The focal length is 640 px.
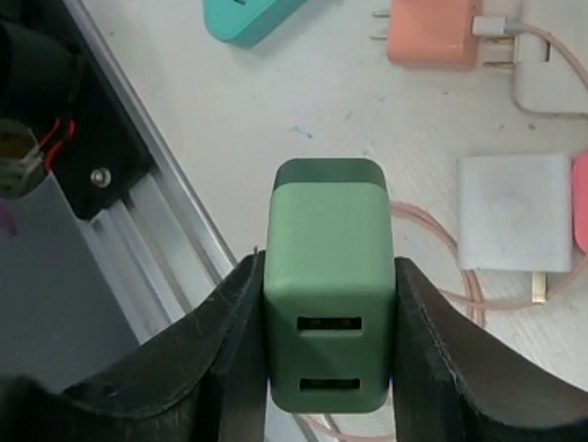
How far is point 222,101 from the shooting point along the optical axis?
0.410 m

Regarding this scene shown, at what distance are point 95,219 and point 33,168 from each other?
68 mm

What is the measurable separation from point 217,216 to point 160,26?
5.34 inches

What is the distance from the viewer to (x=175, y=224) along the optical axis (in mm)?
423

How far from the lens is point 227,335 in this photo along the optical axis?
0.323ft

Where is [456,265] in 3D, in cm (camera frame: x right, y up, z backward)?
(8.8, -2.4, -34.1)

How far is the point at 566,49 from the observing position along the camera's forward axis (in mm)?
296

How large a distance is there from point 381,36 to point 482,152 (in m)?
0.089

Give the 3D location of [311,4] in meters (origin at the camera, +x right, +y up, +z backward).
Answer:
(0.011, 0.130, -0.380)

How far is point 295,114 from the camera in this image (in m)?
0.385

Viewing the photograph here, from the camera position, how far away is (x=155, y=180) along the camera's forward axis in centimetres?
43.2

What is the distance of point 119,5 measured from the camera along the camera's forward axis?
449mm

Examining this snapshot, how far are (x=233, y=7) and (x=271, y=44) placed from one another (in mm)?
36

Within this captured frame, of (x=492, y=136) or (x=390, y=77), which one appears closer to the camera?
(x=492, y=136)

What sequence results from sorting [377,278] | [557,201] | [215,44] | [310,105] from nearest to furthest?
1. [377,278]
2. [557,201]
3. [310,105]
4. [215,44]

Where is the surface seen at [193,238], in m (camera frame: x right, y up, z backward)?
(-0.064, -0.011, -0.417)

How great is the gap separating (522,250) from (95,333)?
29.7 centimetres

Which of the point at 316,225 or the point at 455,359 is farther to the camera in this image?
the point at 316,225

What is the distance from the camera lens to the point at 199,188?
41.8cm

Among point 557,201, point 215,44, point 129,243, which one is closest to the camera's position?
point 557,201

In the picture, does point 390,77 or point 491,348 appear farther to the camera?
point 390,77

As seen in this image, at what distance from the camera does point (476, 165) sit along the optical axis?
1.000 feet

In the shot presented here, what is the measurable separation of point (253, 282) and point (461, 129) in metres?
0.244
